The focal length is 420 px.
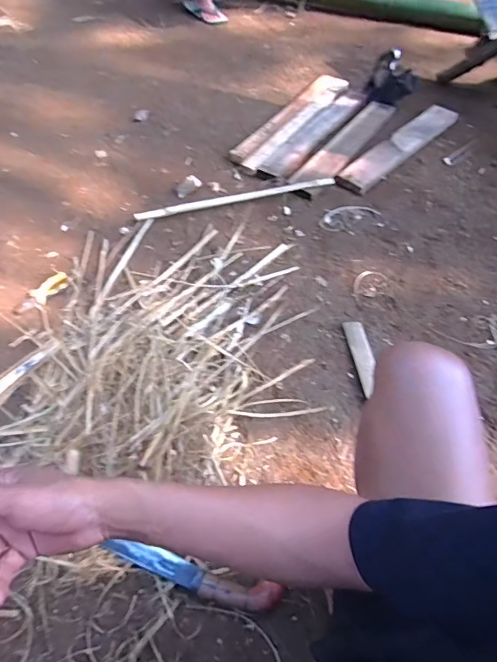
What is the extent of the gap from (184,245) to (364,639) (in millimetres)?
997

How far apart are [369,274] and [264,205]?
1.336 ft

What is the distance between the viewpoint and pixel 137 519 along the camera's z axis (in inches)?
13.88

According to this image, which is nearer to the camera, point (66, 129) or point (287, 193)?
point (287, 193)

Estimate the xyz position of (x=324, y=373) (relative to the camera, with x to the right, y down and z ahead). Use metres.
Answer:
(0.174, 0.096, 0.949)

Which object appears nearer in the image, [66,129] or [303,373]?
[303,373]

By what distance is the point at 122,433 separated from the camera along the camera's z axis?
77.3 centimetres

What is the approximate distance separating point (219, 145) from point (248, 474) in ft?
3.808

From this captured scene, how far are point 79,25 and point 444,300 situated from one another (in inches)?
88.49

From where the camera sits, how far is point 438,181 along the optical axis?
4.712 feet

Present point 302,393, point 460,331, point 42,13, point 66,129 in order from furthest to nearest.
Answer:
point 42,13, point 66,129, point 460,331, point 302,393

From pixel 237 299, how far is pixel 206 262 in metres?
0.163

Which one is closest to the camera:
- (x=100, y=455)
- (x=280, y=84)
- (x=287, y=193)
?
(x=100, y=455)

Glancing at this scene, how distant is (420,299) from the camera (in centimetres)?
110.7

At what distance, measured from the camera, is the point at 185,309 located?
100.7 centimetres

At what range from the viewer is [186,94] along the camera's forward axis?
5.626 feet

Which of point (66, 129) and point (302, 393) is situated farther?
point (66, 129)

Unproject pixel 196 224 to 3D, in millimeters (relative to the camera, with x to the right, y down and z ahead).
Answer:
(-156, -318, 1242)

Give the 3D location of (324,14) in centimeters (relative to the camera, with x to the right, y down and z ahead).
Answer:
(43.1, -179.5, 233.0)

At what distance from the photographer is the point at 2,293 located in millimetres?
1033

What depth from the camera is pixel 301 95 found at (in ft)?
5.824

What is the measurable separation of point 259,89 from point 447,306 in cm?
129.7

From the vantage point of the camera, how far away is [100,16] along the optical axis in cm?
214.6
